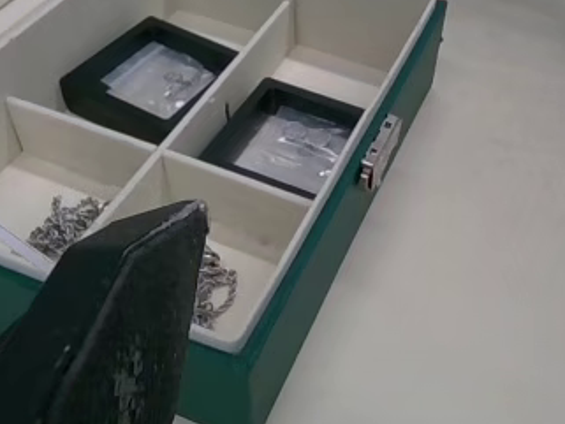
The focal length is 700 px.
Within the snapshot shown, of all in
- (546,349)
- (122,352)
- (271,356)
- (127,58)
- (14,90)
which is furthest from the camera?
(127,58)

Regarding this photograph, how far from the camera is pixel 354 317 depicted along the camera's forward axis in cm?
29.1

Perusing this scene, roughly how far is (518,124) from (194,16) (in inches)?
7.82

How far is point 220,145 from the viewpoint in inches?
12.95

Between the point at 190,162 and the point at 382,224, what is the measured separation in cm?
9.3

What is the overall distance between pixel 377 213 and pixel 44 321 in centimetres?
26.6

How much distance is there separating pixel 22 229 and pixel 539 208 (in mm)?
236

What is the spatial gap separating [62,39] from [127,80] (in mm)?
36

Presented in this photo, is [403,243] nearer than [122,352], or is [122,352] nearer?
[122,352]

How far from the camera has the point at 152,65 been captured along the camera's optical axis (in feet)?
1.226

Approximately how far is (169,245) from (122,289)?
15 millimetres

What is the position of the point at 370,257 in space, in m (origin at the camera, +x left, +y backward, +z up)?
(-0.040, -0.312, -0.020)

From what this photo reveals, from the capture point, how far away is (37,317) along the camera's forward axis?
7.1cm

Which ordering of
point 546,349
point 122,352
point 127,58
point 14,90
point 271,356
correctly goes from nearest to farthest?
point 122,352
point 271,356
point 546,349
point 14,90
point 127,58

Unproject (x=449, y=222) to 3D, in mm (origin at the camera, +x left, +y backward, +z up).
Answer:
(-79, -324, -5)

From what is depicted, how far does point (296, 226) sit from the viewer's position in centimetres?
29.1

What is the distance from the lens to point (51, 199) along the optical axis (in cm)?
32.8

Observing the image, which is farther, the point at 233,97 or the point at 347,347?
the point at 233,97

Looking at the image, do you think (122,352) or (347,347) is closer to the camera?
(122,352)

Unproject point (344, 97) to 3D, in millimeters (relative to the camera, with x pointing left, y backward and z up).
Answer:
(-33, -370, 62)

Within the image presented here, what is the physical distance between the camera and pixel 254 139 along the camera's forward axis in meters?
0.345

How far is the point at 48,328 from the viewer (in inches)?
2.72

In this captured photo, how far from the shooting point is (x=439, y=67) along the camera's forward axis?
1.308 ft
